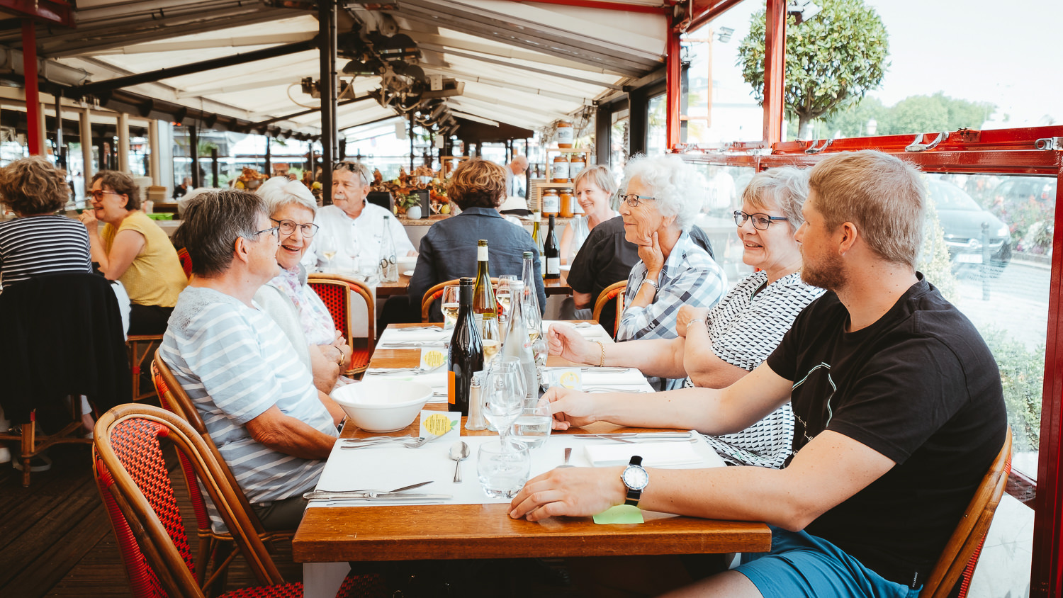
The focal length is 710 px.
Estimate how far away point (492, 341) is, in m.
2.002
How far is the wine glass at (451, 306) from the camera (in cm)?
253.5
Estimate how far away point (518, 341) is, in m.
1.916
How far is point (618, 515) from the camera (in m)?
1.194
